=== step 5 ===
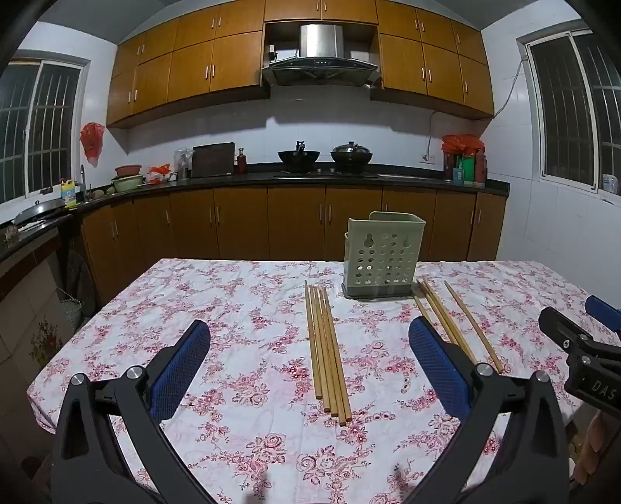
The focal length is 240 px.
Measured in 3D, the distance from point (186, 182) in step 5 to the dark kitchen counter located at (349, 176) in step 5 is 127 centimeters.
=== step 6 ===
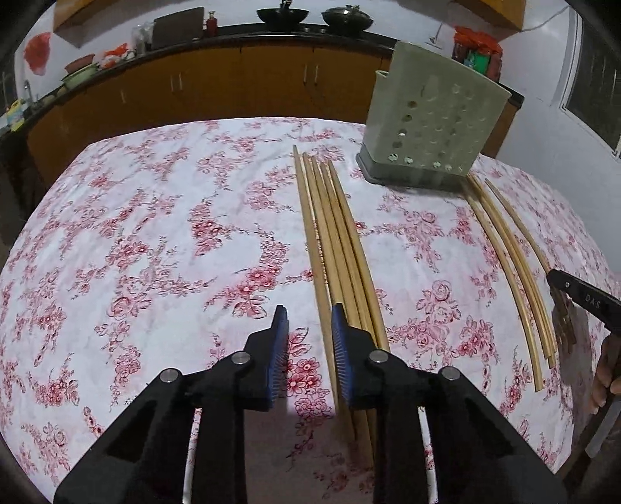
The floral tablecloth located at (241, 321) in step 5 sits 35 centimeters from the camera.
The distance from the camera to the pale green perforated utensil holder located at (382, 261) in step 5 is 39 centimeters.
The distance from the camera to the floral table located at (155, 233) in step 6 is 16 centimeters.
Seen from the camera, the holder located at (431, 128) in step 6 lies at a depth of 18 centimeters.
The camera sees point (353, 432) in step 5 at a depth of 18 centimeters.
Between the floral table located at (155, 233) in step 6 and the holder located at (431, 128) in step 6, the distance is 25 centimeters.
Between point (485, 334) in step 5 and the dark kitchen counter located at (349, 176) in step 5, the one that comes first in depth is point (485, 334) in step 5.
